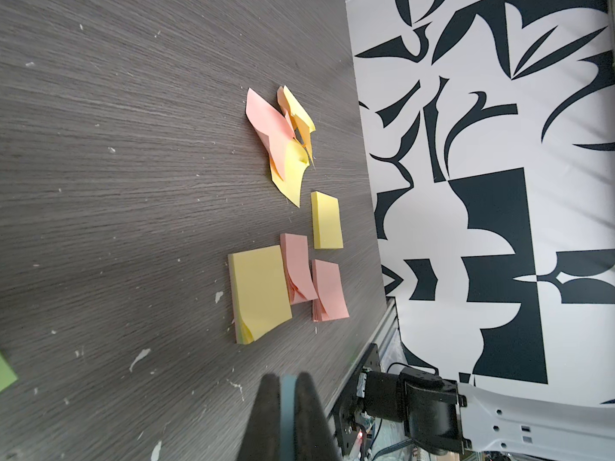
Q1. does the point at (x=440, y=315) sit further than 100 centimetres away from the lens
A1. Nope

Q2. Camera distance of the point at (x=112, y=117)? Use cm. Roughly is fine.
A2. Around 17 centimetres.

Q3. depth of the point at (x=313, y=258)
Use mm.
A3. Roughly 400 millimetres from the viewpoint.

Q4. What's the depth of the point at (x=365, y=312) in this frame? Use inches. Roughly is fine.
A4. That's 23 inches.

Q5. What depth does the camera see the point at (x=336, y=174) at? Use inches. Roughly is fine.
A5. I'd say 20 inches.

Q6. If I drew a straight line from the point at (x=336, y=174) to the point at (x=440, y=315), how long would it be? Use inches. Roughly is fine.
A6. Just about 18 inches.

